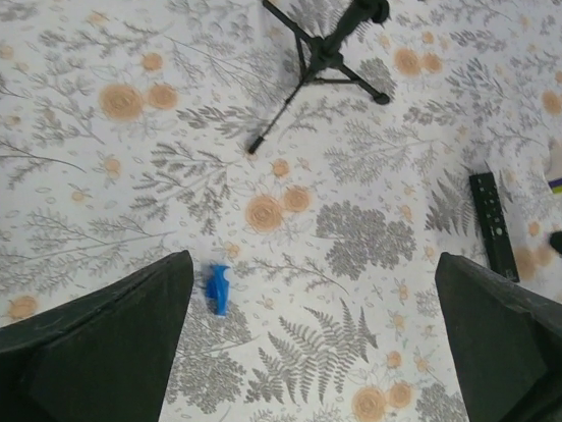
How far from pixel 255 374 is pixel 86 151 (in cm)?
27.2

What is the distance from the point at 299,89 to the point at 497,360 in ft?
1.332

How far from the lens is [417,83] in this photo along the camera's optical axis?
0.567 m

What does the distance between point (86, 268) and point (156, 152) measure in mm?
129

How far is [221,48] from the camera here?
493 mm

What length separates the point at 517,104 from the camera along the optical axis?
61.5 centimetres

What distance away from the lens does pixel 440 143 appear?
1.838ft

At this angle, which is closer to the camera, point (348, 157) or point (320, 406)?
point (320, 406)

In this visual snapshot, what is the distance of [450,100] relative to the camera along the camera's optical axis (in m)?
0.579

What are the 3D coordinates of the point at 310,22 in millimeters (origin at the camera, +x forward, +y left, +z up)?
(534, -36, 231)

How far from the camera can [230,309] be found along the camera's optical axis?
0.447 m

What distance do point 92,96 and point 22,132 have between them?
69 mm

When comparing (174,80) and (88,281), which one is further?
(174,80)

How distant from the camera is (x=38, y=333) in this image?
0.083 metres

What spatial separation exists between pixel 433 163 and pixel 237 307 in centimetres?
30.5

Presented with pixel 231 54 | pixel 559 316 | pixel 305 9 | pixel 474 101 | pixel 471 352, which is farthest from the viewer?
pixel 474 101

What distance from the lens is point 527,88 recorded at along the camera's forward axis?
629mm

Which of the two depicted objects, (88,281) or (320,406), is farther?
(320,406)

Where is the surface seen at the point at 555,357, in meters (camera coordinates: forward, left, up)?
(0.071, -0.047, -0.025)

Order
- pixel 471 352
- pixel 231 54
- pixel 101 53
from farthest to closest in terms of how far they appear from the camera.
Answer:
pixel 231 54 → pixel 101 53 → pixel 471 352

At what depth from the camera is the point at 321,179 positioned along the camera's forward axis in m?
0.501

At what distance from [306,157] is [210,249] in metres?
0.150

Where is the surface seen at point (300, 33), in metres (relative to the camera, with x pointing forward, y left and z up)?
(0.474, -0.022, 0.193)
